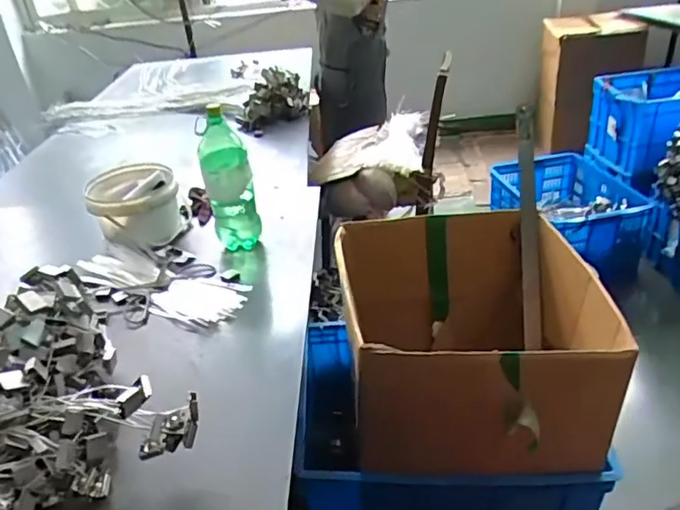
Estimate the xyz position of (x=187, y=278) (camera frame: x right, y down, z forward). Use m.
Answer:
(-0.325, 0.049, 1.213)

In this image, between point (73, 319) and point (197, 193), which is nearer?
point (73, 319)

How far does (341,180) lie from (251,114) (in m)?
0.46

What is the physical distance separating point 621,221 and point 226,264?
1.88m

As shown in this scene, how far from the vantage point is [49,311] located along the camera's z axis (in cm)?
78.8

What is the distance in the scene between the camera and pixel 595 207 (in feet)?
8.02

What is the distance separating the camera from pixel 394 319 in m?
1.40

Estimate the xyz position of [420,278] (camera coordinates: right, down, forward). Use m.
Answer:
(0.194, 0.055, 1.360)

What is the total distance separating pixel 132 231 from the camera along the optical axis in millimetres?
1296

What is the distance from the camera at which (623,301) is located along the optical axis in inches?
103.71

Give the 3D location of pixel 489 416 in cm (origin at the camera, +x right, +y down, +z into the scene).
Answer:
(26.7, 29.0, 101.8)

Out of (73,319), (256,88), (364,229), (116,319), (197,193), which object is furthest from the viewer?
(256,88)

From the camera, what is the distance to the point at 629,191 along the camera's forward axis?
2498 mm

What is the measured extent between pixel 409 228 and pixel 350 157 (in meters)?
0.79

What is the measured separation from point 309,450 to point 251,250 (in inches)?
19.89

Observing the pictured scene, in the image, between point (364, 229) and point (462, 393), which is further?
point (364, 229)

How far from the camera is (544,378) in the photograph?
0.99 meters

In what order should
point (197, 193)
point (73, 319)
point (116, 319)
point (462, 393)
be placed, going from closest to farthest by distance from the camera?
1. point (73, 319)
2. point (462, 393)
3. point (116, 319)
4. point (197, 193)

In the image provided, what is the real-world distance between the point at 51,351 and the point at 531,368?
0.74 m

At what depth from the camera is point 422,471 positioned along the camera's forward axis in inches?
43.41

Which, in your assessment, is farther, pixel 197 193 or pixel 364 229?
pixel 197 193

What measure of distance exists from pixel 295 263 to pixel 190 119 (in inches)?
54.13

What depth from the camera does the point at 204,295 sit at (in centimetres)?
114.9
